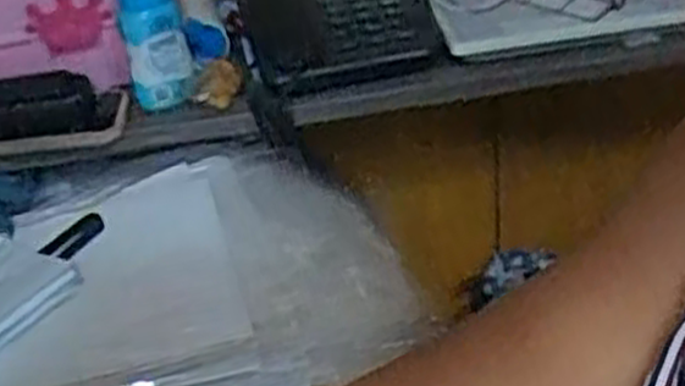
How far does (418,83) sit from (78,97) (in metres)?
0.28

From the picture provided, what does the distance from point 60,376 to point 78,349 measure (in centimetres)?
2.8

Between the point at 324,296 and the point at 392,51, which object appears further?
the point at 392,51

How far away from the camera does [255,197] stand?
73.8 cm

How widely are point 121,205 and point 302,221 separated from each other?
145 millimetres

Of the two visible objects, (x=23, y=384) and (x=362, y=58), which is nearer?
(x=23, y=384)

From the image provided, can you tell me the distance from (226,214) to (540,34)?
309mm

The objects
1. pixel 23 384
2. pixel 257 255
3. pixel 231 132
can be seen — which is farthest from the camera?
pixel 231 132

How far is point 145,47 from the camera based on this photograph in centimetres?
78.2

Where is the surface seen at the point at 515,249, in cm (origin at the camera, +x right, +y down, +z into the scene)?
(20.3, 6.7, 113.7)

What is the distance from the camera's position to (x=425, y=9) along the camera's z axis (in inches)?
33.83

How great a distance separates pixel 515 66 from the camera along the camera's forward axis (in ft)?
2.69

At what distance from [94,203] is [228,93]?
0.462 feet

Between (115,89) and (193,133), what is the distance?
3.37 inches

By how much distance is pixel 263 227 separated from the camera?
703mm

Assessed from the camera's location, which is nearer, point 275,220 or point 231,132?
point 275,220

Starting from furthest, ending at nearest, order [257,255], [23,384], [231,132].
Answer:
[231,132] → [257,255] → [23,384]

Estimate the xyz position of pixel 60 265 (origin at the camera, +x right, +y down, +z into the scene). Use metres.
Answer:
(-0.200, 0.052, 0.690)

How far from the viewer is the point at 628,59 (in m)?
0.84

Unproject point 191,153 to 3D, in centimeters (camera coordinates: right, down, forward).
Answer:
(-12.1, -3.1, 78.1)

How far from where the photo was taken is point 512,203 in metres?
1.11

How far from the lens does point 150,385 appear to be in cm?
57.4

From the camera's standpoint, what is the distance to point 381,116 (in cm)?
80.5
